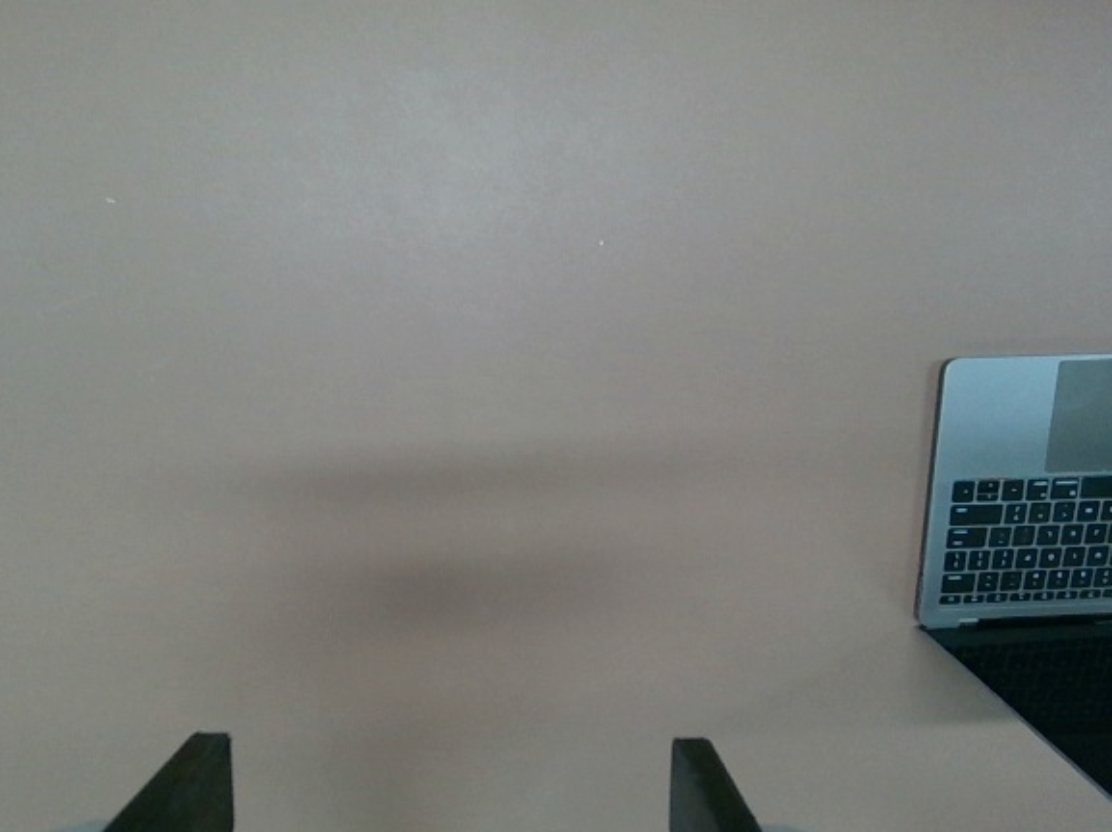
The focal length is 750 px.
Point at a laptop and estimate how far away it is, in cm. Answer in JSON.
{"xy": [1016, 563], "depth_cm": 57.1}
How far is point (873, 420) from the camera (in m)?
0.545
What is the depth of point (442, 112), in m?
0.481
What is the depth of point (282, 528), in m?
0.541
